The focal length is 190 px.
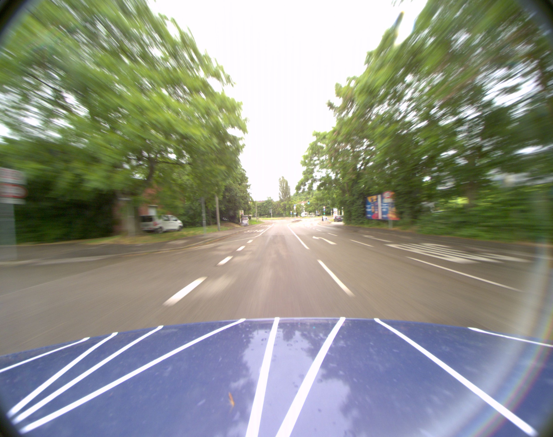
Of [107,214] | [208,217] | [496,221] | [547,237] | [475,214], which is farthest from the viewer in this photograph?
[208,217]

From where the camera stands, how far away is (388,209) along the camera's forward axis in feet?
60.4

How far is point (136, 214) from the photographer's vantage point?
1302cm

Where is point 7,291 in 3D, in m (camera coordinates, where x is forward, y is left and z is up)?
(4.91, 6.83, -1.79)

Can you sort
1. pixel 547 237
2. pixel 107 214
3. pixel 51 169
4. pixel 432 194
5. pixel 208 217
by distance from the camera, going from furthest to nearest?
pixel 208 217 → pixel 107 214 → pixel 432 194 → pixel 51 169 → pixel 547 237

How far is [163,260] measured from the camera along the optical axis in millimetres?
8248

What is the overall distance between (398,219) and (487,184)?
591 cm

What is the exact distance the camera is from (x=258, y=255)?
878 cm

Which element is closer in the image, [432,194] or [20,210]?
[20,210]

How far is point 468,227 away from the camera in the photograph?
32.2 ft

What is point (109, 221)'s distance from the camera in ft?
55.0

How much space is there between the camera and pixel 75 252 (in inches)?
389

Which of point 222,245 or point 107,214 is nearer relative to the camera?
point 222,245

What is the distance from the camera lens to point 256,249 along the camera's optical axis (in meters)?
10.5

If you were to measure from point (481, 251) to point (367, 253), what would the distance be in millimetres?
4051

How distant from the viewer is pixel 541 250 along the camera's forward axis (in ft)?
21.6

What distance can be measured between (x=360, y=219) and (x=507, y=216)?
643 inches

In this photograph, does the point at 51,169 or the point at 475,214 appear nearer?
the point at 475,214

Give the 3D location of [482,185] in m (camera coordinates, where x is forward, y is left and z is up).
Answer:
(10.09, -10.67, 1.83)

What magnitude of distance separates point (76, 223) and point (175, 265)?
12797mm

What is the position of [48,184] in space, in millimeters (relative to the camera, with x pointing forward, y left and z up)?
(11476, 13508, 2132)

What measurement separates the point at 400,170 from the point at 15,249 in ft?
74.5

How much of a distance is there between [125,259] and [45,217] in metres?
8.59
